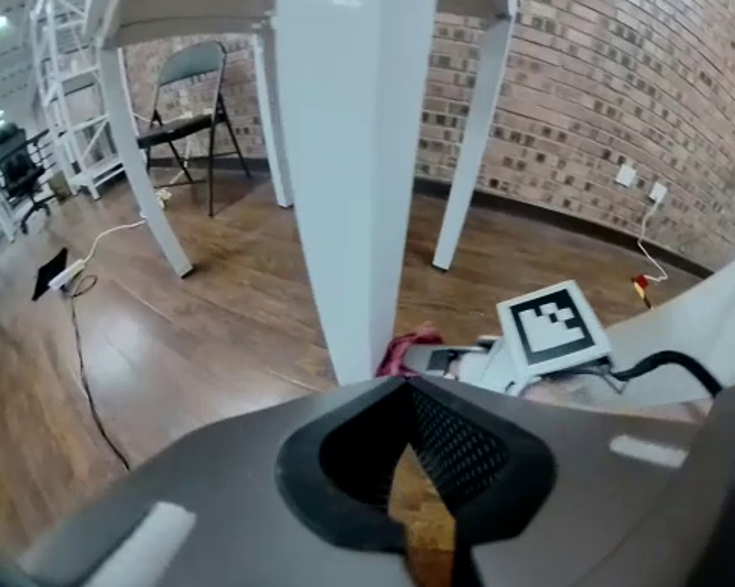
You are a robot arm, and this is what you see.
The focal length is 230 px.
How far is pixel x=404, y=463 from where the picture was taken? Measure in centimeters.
37.7
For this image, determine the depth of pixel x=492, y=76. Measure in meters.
0.299
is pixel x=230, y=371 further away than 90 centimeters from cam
No.
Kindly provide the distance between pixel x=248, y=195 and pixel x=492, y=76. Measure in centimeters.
113.8
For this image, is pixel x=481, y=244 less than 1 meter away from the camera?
Yes.
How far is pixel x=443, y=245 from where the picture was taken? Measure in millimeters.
647
